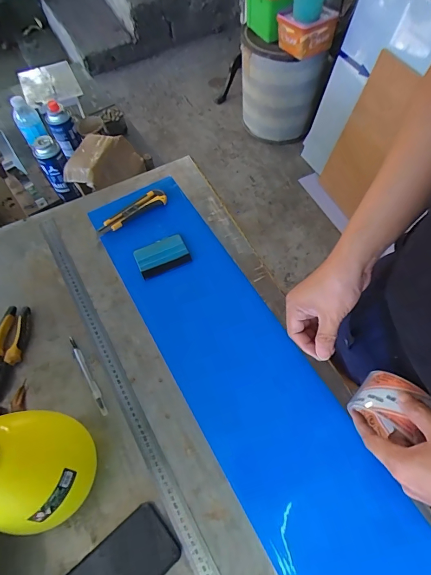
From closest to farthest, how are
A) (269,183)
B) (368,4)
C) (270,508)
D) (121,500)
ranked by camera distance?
(121,500)
(270,508)
(368,4)
(269,183)

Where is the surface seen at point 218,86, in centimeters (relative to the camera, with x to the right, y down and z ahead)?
(2.0, -117.9, 215.0)

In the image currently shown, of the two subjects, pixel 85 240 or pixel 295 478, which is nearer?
pixel 295 478

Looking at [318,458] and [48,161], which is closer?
[318,458]

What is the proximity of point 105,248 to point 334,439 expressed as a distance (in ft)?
1.784

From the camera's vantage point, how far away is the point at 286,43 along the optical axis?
1.505m

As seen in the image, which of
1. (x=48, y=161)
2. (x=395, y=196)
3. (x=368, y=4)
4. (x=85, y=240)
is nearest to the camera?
(x=395, y=196)

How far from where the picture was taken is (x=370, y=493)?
1.909 ft

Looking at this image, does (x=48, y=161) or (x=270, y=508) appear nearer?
(x=270, y=508)

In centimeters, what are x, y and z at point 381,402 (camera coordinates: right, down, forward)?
(18.5, 12.8, 40.9)

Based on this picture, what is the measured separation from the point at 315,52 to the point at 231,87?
648 millimetres

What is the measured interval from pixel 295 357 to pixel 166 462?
0.288 m

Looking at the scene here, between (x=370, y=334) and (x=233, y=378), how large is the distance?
0.890 ft

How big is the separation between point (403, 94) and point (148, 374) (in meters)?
1.460

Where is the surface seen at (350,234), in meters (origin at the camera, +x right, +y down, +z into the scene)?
(0.156, -0.061, 0.424)

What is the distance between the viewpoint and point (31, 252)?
0.722 meters

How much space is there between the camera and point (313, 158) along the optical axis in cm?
184.8

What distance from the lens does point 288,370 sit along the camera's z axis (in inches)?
26.40

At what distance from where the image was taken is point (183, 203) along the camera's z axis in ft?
2.512

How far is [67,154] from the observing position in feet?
3.343

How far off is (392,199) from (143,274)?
0.439m

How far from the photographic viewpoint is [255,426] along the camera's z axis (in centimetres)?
64.6

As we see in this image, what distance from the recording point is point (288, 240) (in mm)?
1602
